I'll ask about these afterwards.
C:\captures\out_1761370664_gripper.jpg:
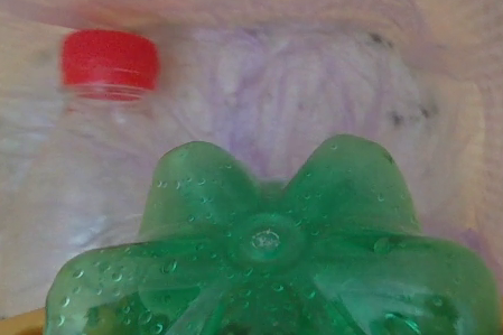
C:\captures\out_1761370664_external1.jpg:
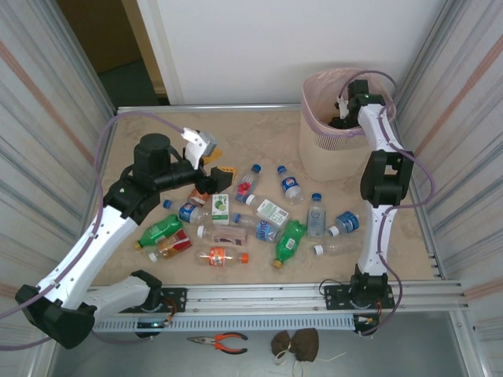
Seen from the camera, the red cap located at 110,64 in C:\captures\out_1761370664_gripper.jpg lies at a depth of 13.9 centimetres.
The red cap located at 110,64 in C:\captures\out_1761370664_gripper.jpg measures 3.2 centimetres across.
